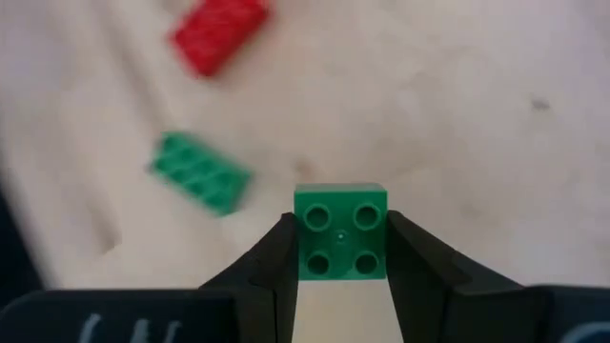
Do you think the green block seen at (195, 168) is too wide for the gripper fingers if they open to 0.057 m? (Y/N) N
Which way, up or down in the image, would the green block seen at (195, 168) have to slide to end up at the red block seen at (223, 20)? up
